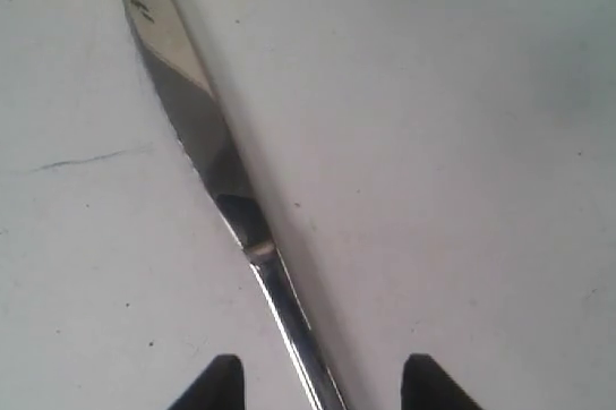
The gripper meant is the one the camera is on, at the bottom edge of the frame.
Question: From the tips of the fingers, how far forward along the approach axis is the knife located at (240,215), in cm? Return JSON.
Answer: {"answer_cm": 7.1}

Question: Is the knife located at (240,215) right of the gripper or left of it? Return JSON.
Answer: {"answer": "left"}

